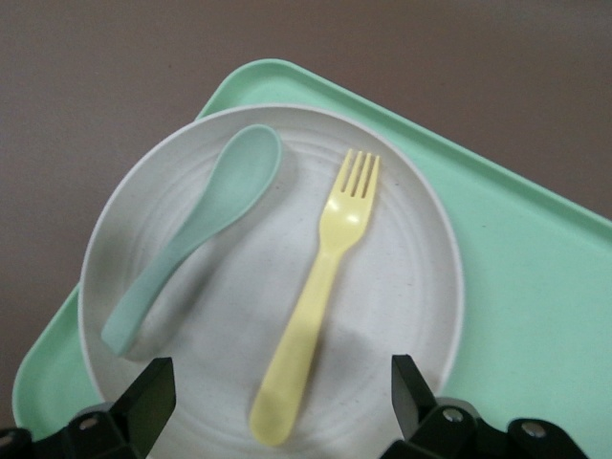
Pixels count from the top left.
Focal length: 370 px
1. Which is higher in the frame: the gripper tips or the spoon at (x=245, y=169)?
The spoon at (x=245, y=169).
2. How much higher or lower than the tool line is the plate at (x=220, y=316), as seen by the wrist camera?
Up: 0.007 metres.
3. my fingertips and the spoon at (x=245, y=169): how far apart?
0.104 metres.
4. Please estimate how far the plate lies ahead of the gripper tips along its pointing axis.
0.043 metres.
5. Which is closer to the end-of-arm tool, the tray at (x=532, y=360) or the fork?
The fork.
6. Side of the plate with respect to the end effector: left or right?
Left.
